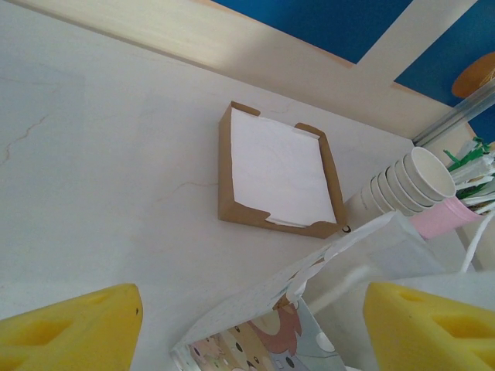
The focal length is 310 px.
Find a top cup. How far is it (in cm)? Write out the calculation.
Position in the image: (428, 174)
Opposite edges: (411, 152), (447, 197)
Size in the image = √((447 - 411)² + (197 - 152)²) = 58 px
Physical size ≈ 7.9 cm
Depth = focal length × physical size / size in the image = 310 × 7.9 / 58 = 42.2 cm
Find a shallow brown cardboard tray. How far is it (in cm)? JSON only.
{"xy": [233, 212], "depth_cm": 43.6}
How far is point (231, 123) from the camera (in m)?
0.506
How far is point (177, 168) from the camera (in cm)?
47.1
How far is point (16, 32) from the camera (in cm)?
46.5
